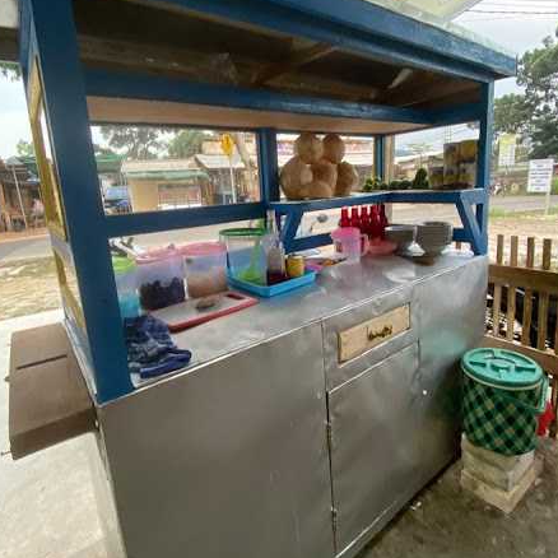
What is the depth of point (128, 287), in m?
1.208
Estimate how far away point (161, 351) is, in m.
0.920
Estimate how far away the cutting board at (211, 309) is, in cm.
125.1
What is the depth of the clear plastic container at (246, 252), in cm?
148.8
